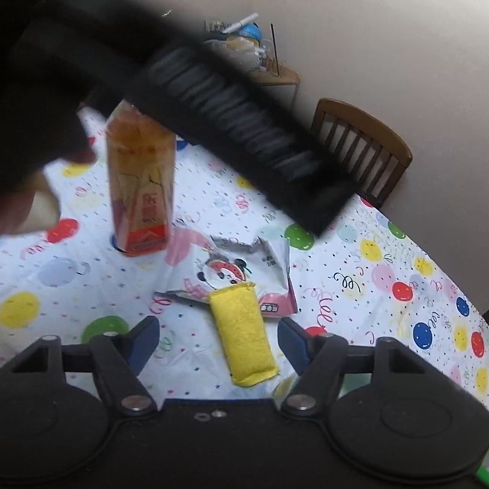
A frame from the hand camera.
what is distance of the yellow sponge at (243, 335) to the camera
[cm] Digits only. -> 23.1
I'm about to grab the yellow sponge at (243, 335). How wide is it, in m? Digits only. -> 0.040
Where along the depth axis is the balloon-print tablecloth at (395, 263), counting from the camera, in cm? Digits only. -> 37.0
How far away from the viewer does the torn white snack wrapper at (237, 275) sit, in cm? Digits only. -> 27.5
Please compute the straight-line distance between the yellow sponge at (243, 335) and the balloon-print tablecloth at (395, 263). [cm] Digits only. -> 29.1
